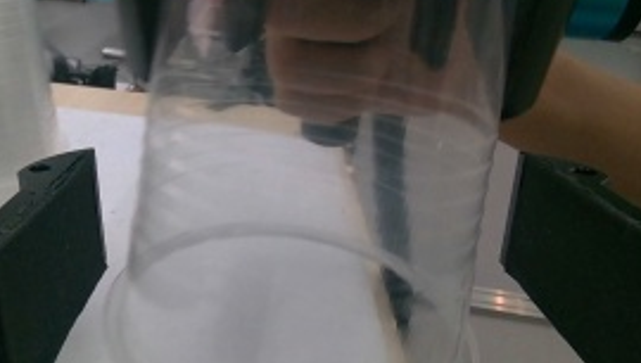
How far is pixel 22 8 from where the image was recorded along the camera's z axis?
0.18m

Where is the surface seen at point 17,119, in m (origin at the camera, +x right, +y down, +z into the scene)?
(-0.121, -0.025, 0.192)

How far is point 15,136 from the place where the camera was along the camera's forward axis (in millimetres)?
193

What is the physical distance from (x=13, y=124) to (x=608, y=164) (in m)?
0.29

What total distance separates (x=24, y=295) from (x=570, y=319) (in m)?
0.08

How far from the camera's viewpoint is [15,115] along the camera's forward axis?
0.625ft

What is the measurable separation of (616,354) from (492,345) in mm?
1188

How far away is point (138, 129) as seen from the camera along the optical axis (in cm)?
47.6

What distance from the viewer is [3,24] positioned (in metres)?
0.18

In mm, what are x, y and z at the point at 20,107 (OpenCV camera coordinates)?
(-120, -29, 192)

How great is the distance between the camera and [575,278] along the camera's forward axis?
0.08 meters

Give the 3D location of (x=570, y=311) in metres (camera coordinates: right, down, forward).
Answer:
(0.038, 0.020, 0.085)

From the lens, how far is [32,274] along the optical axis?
0.07 meters

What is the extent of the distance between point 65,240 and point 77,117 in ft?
1.47

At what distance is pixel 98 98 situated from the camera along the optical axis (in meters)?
0.53

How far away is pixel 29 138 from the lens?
0.650 feet
